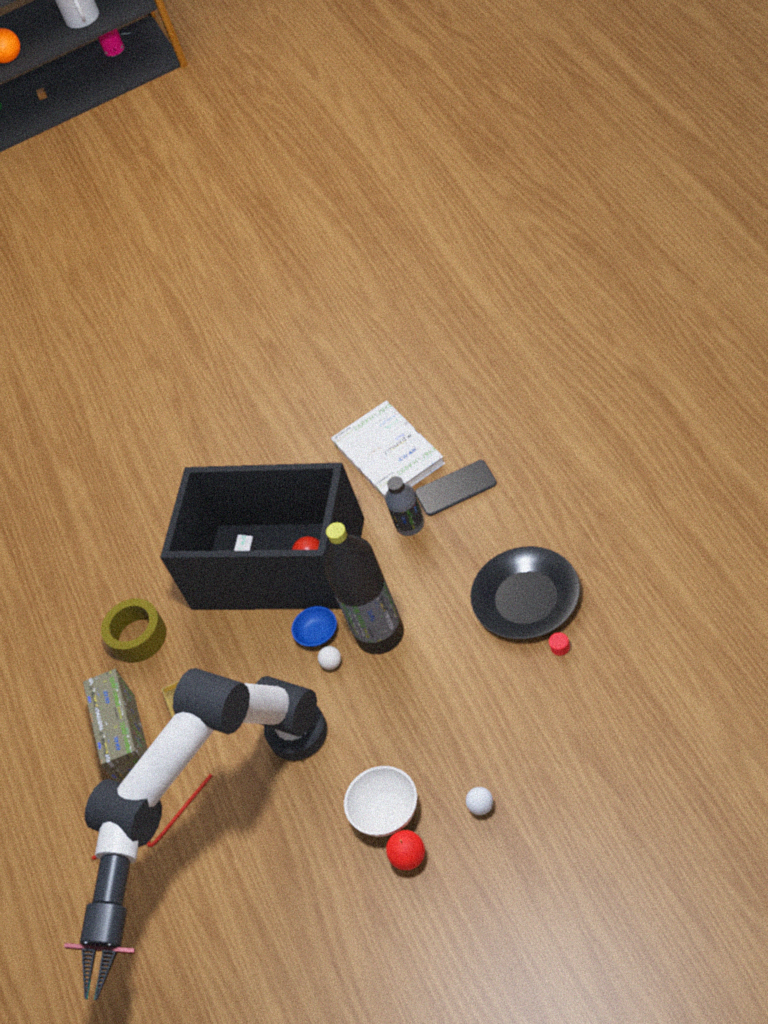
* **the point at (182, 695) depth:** 2.20 m
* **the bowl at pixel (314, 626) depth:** 2.63 m
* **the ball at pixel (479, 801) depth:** 2.31 m
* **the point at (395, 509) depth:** 2.64 m
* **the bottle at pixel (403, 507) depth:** 2.64 m
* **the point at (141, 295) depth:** 3.26 m
